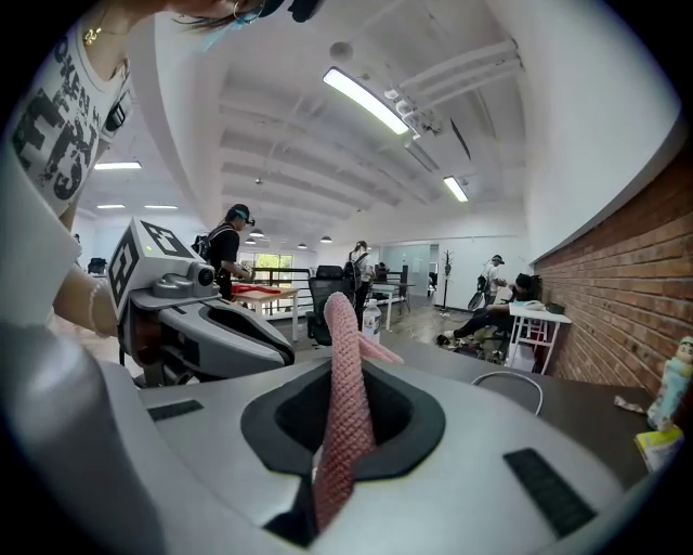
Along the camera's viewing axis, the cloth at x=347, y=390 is 7 centimeters out.
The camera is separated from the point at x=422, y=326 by 319 centimeters.
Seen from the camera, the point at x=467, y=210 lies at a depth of 405 centimeters.
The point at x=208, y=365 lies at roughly 8 centimeters from the camera.
